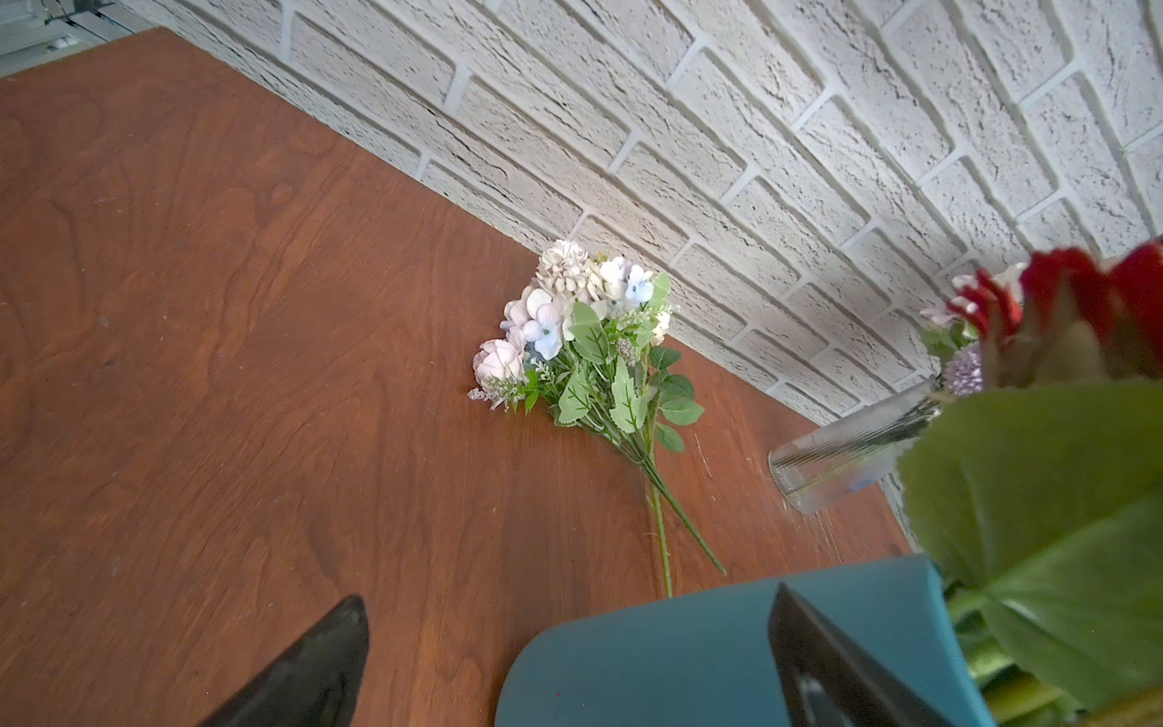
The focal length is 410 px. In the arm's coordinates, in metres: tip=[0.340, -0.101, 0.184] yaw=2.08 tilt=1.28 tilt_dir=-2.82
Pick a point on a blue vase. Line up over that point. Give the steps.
Blue vase: at (664, 662)
Spot straight below the gripper: (381, 701)
Error right in the picture ≈ 0.070 m
Error up in the picture ≈ 0.004 m
Picture right, in the arm's axes = (cos(yaw), sin(yaw)) = (cos(2.08), sin(2.08)) = (-0.487, 0.873)
Picture up, in the arm's axes = (-sin(yaw), cos(yaw)) = (-0.873, -0.487)
Move = error right × picture right + error up × picture up = 0.070 × (-0.487, 0.873) + 0.004 × (-0.873, -0.487) = (-0.038, 0.059) m
New position = tip + move = (0.340, -0.101) + (-0.038, 0.059) = (0.302, -0.042) m
Length of the move = √((-0.038)² + 0.059²) = 0.070 m
Lined up before moving (within 0.02 m)? 0.070 ≥ 0.02, so no
